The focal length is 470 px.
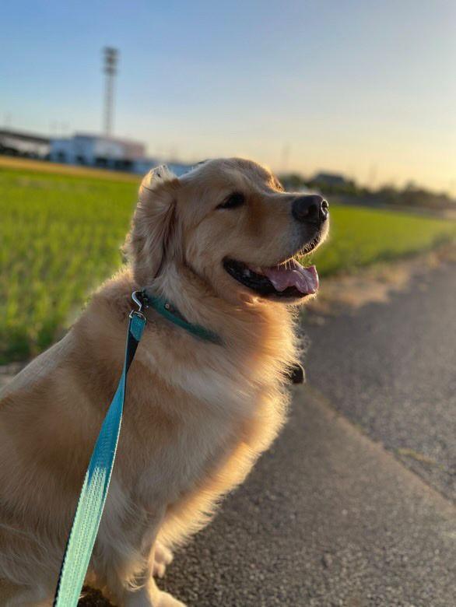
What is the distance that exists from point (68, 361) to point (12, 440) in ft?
1.22

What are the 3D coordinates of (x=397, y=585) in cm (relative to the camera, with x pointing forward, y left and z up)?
(240, -87, -145)

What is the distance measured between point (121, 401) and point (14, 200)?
59.8ft

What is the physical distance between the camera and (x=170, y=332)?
2.09 metres

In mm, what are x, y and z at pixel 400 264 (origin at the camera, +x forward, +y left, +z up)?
(14742, -5431, 1214)

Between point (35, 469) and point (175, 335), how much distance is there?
77 cm

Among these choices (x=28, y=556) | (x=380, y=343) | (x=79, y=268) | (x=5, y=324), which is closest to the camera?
(x=28, y=556)

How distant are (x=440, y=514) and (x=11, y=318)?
4.12m

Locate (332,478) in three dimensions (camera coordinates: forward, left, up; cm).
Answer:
(322, -72, -120)

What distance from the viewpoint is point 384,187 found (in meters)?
73.4

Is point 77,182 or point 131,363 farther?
point 77,182

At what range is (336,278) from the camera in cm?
1009

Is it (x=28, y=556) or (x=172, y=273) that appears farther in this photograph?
(x=172, y=273)

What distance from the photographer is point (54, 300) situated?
593 cm

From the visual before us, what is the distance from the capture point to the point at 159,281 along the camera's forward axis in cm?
217

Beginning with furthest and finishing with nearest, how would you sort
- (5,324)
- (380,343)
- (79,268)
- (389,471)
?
(79,268), (380,343), (5,324), (389,471)

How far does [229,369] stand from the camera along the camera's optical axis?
218 cm

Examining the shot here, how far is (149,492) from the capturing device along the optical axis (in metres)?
1.96

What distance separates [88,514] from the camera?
1.39 metres

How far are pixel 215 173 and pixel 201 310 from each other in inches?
29.5

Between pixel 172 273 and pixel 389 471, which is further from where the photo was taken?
pixel 389 471

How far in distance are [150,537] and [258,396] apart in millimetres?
783

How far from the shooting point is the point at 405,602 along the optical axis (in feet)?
7.57
